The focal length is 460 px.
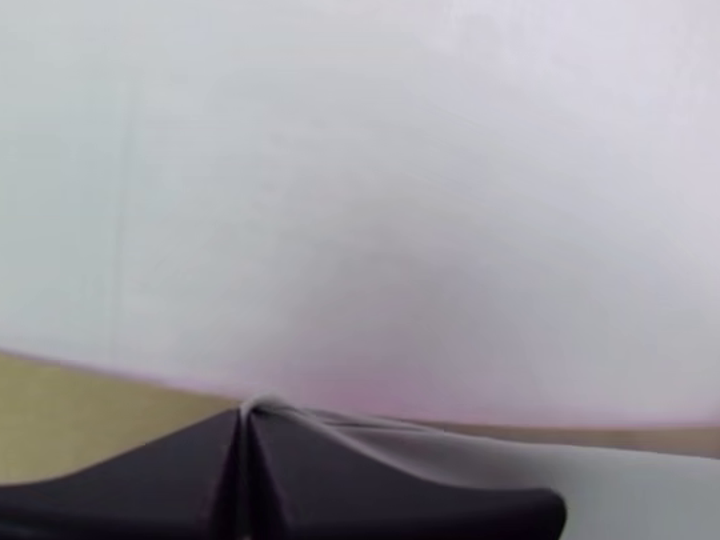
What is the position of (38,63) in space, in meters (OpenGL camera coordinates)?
(-0.108, 0.078, -0.122)

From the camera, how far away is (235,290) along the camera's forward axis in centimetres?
19.8

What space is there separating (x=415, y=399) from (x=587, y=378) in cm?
13.9

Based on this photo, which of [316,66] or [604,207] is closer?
[316,66]

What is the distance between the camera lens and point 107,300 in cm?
18.4

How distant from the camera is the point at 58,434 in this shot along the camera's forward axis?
158mm

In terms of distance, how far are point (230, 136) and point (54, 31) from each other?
0.255 feet

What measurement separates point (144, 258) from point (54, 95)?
7.9 centimetres

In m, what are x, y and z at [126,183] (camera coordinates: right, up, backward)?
(-0.088, 0.035, -0.159)

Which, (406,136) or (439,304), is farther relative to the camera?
(439,304)

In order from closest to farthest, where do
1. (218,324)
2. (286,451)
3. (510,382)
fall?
(286,451) < (218,324) < (510,382)

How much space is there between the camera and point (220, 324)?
207 millimetres

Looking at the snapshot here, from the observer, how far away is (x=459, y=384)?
0.873ft

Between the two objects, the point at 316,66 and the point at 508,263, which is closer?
the point at 316,66

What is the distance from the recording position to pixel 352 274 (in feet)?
0.684

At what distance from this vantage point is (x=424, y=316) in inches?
9.15

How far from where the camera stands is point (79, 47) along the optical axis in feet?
0.411

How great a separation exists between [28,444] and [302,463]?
163mm

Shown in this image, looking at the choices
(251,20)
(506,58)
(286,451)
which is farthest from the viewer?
(506,58)

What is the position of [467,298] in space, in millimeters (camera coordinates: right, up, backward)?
(56, -14, -232)

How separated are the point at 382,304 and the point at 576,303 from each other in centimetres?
12.6

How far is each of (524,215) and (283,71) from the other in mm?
129

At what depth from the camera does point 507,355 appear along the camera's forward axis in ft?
0.866
